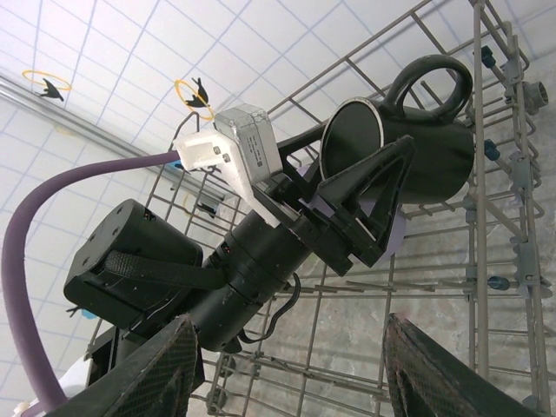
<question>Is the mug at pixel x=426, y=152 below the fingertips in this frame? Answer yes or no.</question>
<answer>no</answer>
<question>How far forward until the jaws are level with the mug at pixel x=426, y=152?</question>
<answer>17.0 cm</answer>
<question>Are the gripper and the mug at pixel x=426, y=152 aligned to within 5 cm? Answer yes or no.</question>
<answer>no</answer>
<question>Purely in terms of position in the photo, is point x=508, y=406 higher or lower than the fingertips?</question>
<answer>lower</answer>
